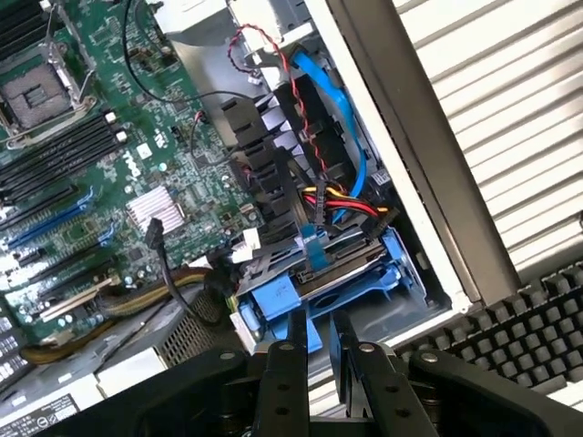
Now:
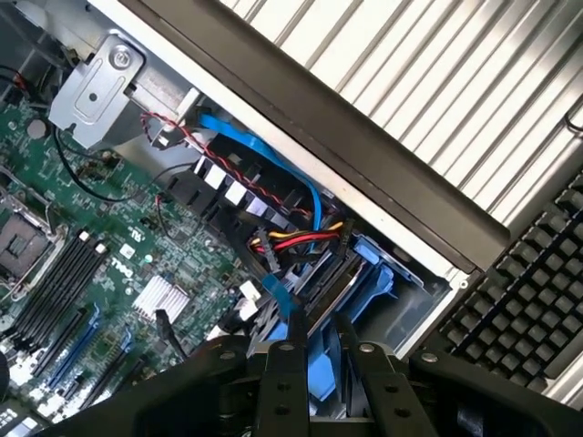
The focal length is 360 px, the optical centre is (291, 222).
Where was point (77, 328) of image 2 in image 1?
[61, 202]
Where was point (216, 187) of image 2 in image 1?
[269, 128]
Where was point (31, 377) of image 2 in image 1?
out of view
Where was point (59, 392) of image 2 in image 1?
[15, 256]
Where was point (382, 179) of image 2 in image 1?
[439, 187]
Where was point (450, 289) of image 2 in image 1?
[449, 309]
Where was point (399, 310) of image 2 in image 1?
[385, 311]
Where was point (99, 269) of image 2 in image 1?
[108, 156]
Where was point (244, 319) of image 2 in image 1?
[235, 261]
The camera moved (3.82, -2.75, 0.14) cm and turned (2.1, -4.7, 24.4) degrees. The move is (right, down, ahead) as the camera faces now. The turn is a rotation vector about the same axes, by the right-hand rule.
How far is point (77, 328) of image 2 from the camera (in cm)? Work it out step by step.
Same point in image 1: (61, 202)
Lens distortion: small
Without the rotation = (61, 202) rotated by (-2.1, 4.7, -24.4) degrees = (113, 302)
Disparity in x = 113 - 77 = 36 px
Pixels from centre = 113 - 291 = -178 px
Depth = (focal length * move right - pixels from centre * move ahead) / disparity = (360 * 3.82 - (-178) * 0.14) / 36 = (1375.2 - (-24.92)) / 36 = 1400.12 / 36 = 38.9 cm
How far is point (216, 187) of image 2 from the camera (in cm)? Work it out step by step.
Same point in image 1: (269, 128)
Lens distortion: small
Without the rotation = (269, 128) rotated by (-2.1, 4.7, -24.4) degrees = (264, 153)
Disparity in x = 264 - 216 = 48 px
Pixels from centre = 264 - 291 = -27 px
Depth = (focal length * move right - pixels from centre * move ahead) / disparity = (360 * 3.82 - (-27) * 0.14) / 48 = (1375.2 - (-3.78)) / 48 = 1378.98 / 48 = 28.7 cm
